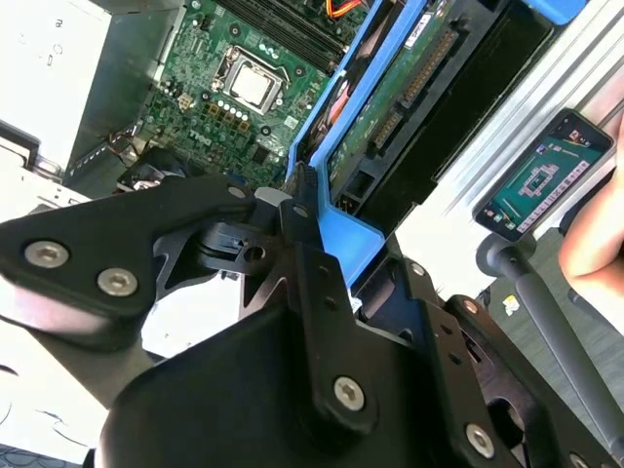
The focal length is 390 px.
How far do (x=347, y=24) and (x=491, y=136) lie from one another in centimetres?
21.6

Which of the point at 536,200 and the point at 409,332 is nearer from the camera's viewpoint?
the point at 409,332

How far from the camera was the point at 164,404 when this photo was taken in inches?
2.18

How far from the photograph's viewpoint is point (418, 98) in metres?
0.115

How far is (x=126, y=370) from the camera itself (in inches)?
2.54

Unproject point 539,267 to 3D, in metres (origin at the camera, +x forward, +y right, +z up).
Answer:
(1.551, 0.927, -0.146)

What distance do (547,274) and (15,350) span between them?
6.021ft

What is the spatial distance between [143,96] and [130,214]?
39.4cm

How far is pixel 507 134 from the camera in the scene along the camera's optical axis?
456 millimetres

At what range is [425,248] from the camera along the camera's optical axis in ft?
1.768

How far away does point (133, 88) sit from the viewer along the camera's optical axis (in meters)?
0.377

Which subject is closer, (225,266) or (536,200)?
(225,266)

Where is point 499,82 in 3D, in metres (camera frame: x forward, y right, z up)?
(0.108, 0.053, 0.042)

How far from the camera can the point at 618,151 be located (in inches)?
17.97

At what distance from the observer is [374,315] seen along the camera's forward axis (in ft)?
0.411

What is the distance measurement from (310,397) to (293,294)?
2.5cm

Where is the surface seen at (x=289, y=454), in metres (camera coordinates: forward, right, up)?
(0.058, -0.003, -0.034)

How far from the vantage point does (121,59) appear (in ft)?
1.016

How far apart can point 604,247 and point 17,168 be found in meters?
0.718

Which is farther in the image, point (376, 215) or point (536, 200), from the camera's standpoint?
point (536, 200)

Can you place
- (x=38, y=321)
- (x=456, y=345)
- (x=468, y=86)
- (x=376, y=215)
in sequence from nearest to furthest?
(x=38, y=321) < (x=456, y=345) < (x=468, y=86) < (x=376, y=215)

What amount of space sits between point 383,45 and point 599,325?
2.169 m

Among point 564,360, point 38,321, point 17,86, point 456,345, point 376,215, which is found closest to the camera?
point 38,321
